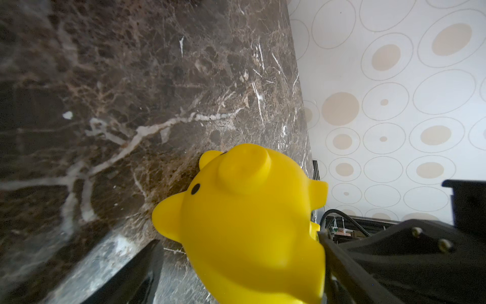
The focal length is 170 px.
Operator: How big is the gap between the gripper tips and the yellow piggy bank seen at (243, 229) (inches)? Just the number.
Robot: 0.7
